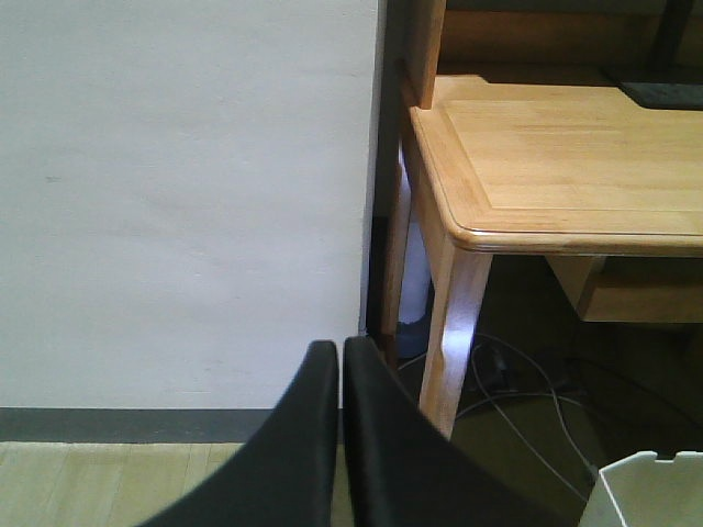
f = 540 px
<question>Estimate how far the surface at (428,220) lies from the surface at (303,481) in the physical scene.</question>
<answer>56.4 cm.</answer>
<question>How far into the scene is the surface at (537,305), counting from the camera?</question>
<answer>155.6 cm.</answer>
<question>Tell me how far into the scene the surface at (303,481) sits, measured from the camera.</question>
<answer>6.7 cm.</answer>
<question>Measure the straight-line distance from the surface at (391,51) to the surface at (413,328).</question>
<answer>70.3 cm.</answer>
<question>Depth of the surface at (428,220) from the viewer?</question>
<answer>61.9 cm.</answer>
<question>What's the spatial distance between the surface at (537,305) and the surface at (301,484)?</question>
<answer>160.2 cm.</answer>
